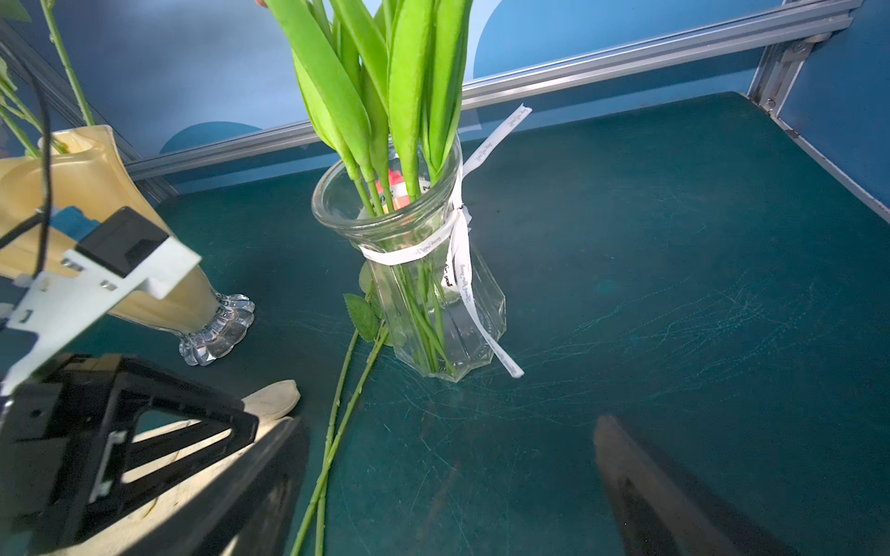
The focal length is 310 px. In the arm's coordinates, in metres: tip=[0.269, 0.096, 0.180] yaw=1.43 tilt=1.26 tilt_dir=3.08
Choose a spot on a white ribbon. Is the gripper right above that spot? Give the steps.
White ribbon: at (455, 226)
Where the gripper would land: (510, 530)
Offset right in the picture ≈ 0.000 m
Offset up in the picture ≈ 0.131 m
Picture right, in the arm's axes = (cos(yaw), sin(yaw)) = (cos(1.43), sin(1.43)) = (0.140, 0.990)
Picture up, in the arm's axes = (-sin(yaw), cos(yaw)) = (-0.990, 0.140)
Move = offset right × picture right + offset up × picture up = 0.000 × (0.140, 0.990) + 0.131 × (-0.990, 0.140) = (-0.130, 0.018) m
New position = tip + move = (0.269, 0.096) + (-0.130, 0.018) = (0.139, 0.114) m
Length of the move = √((-0.130)² + 0.018²) = 0.131 m
Lined up (within 0.02 m)? 0.131 ≥ 0.02, so no
